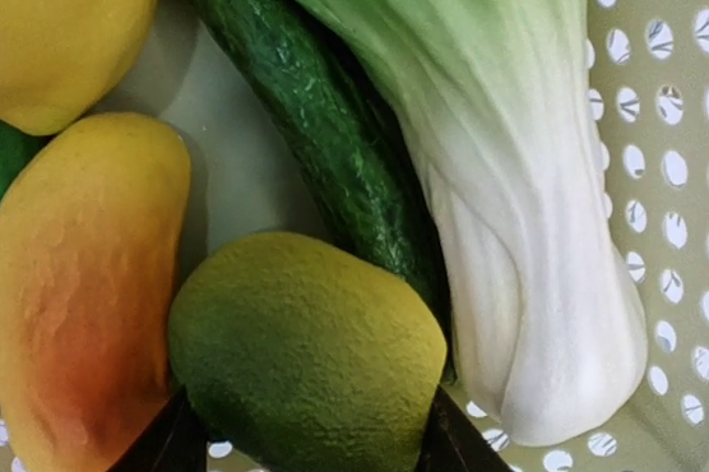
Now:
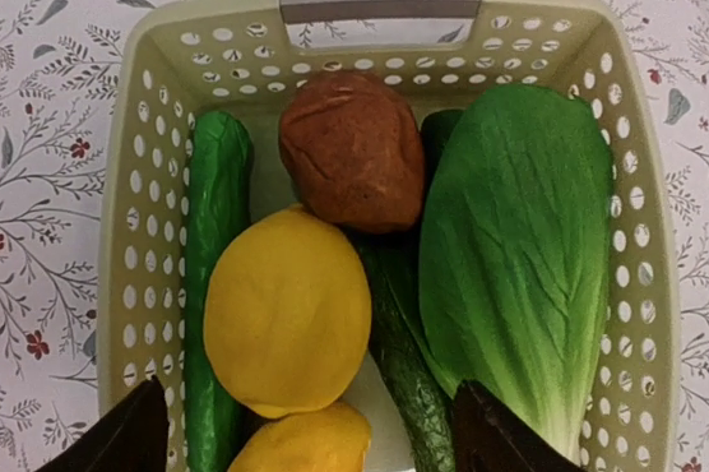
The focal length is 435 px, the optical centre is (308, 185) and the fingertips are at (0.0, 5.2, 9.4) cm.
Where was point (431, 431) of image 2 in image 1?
[309, 107]
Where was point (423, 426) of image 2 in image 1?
[293, 99]
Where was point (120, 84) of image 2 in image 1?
out of view
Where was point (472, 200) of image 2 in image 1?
out of view
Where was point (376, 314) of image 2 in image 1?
out of view
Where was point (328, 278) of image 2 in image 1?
out of view
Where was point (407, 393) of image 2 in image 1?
[244, 39]
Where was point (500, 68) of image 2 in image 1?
out of view
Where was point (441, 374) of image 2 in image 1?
out of view
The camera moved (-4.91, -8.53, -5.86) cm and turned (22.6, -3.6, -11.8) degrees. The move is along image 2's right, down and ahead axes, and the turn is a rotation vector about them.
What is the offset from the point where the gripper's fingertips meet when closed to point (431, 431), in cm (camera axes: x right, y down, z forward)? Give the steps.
Match in image 1: (309, 107)
Lens distortion: too large to triangulate
Depth ≈ 15.7 cm
Right of the camera ≈ 5.1 cm
Down from the camera ≈ 10.3 cm
Offset = (right, down, depth) − fingertips = (5.1, 10.3, 15.7) − (0.0, 5.2, 9.4) = (5.1, 5.1, 6.3) cm
Between the fingers? no
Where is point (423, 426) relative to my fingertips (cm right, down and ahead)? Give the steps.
Match in image 1: (293, 99)
Lens distortion: too large to triangulate
Depth ≈ 15.9 cm
Right of the camera ≈ 4.8 cm
Down from the camera ≈ 10.1 cm
Offset = (right, down, depth) − fingertips = (4.8, 10.1, 15.9) − (0.0, 5.2, 9.4) = (4.8, 4.9, 6.5) cm
Between the fingers? no
